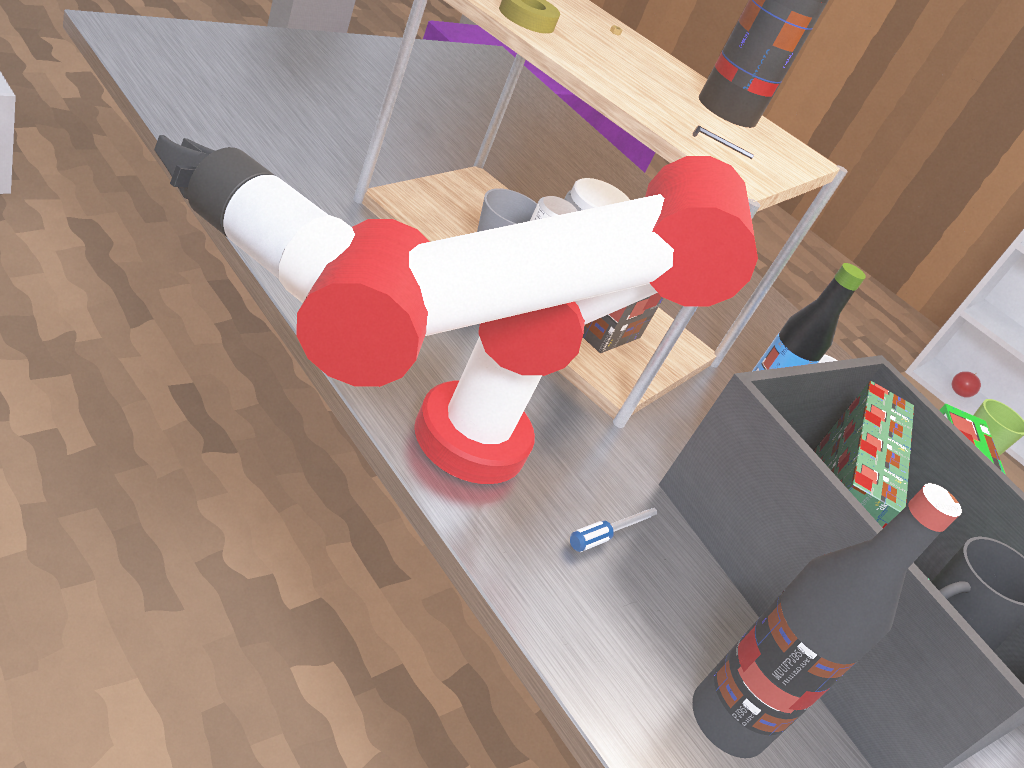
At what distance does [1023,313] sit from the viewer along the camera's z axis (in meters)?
2.77

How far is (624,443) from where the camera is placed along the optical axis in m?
1.08

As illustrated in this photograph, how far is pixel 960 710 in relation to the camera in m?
0.79

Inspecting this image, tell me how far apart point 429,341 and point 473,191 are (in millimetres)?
359

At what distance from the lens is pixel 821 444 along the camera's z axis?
1094 mm

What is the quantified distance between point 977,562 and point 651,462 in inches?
13.53

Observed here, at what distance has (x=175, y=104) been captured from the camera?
1.27 meters

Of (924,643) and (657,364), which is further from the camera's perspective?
(657,364)

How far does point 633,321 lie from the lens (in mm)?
1171

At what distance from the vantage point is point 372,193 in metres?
1.25

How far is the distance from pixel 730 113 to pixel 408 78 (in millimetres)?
725

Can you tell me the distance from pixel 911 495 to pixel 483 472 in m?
0.51

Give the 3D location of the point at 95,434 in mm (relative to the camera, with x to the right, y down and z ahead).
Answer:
(-698, 85, 1577)

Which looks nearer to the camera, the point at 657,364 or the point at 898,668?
the point at 898,668

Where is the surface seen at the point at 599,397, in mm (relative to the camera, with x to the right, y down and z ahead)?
(103, 16, 1110)

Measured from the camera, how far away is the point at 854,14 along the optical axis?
10.314 ft

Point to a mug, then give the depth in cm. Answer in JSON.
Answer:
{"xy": [979, 596], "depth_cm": 84.8}

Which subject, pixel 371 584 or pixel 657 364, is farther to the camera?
pixel 371 584
